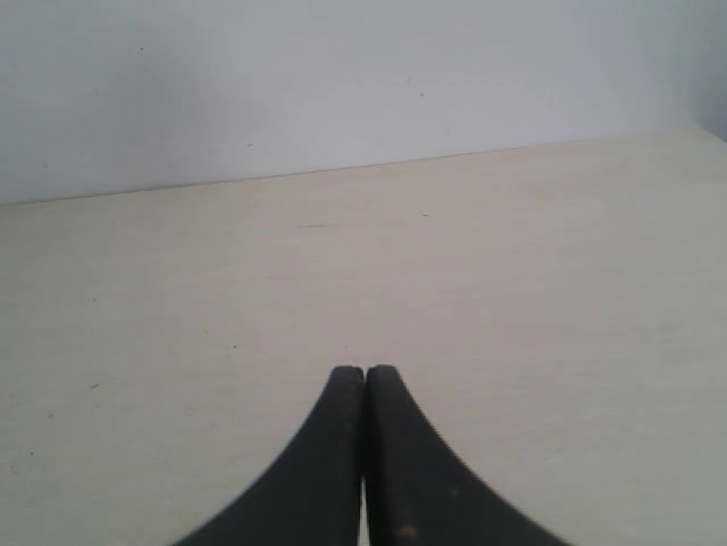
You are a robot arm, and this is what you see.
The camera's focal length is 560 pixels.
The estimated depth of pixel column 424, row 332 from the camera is 41.5 centimetres.
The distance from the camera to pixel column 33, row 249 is 57.6 centimetres.
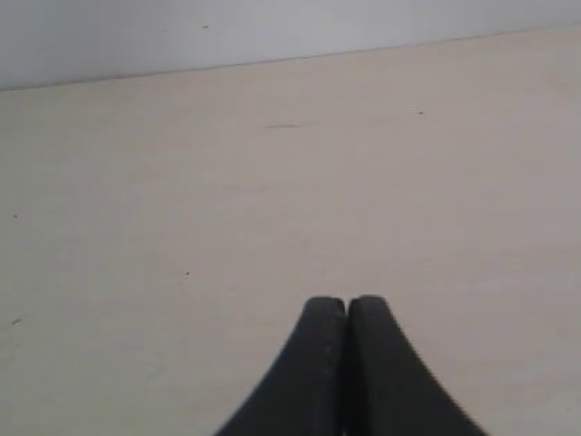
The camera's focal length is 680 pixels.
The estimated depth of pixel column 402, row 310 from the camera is 38.0 centimetres.
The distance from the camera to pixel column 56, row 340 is 40.3 centimetres.
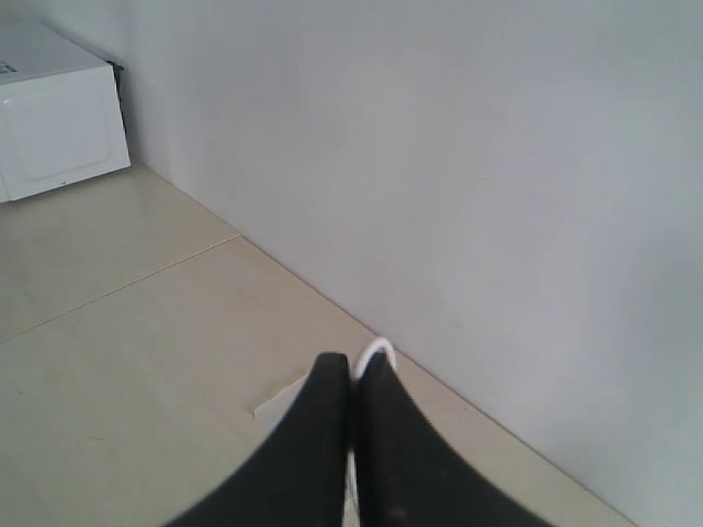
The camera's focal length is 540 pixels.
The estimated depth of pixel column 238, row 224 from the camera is 114.7 centimetres.
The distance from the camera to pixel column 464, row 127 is 63.8 centimetres.
